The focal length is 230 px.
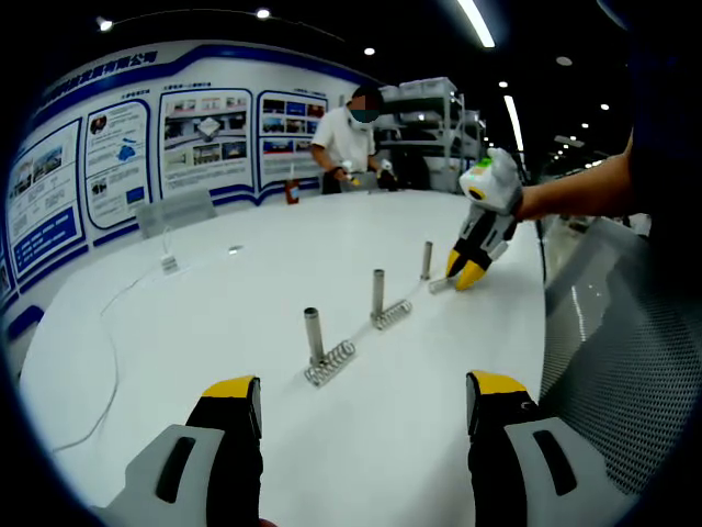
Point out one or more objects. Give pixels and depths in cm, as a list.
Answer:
- person (344, 136): 133.7 cm

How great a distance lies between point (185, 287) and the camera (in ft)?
1.06

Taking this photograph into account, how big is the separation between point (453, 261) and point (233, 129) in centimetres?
230.8

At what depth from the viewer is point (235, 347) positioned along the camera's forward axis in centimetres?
21.1

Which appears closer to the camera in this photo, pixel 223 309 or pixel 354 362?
pixel 354 362

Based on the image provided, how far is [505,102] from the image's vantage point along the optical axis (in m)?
2.73

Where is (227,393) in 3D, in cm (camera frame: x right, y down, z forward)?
(-5.8, 5.5, 8.1)

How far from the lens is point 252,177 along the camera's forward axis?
2055 millimetres

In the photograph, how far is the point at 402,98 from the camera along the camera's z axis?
210.2 centimetres

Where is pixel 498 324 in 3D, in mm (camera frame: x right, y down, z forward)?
(172, 66, 241)

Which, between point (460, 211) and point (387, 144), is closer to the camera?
point (460, 211)

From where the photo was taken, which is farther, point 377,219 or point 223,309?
point 377,219

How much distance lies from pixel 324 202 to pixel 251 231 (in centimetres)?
51.2

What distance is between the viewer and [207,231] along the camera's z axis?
0.68m

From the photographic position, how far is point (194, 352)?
0.637 feet

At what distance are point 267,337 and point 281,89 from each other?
267.4 centimetres

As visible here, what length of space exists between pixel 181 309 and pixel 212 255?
0.23 m

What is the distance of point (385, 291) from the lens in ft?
1.05
